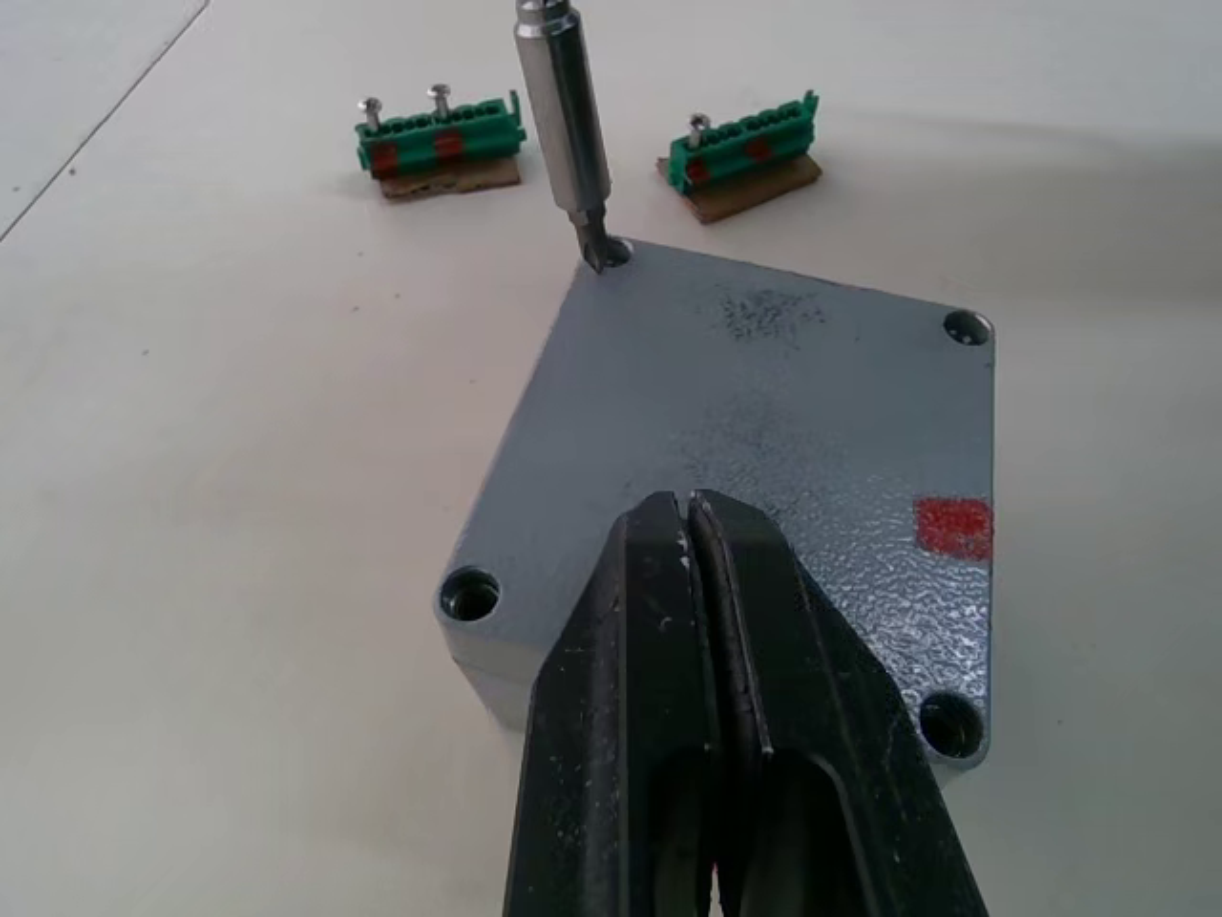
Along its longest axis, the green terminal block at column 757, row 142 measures 45 millimeters.
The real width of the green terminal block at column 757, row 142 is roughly 14 millimeters.
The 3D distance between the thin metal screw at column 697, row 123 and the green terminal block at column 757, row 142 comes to 20 millimeters.
